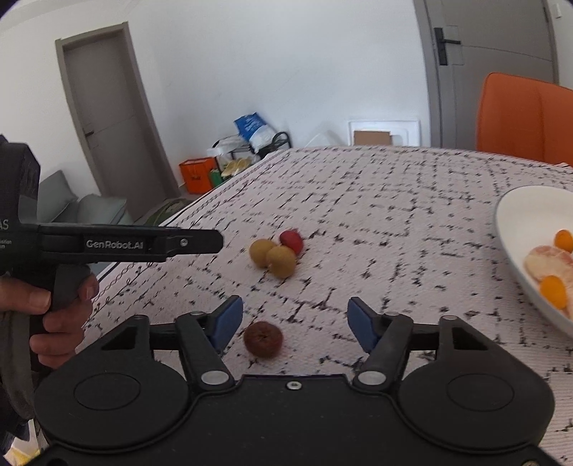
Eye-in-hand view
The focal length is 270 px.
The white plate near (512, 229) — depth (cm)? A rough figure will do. 17
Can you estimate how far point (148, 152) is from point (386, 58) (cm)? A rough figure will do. 229
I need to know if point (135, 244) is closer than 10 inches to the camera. yes
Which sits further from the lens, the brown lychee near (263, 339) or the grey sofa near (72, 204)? grey sofa
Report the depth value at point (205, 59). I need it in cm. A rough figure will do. 177
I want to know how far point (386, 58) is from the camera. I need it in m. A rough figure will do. 1.26
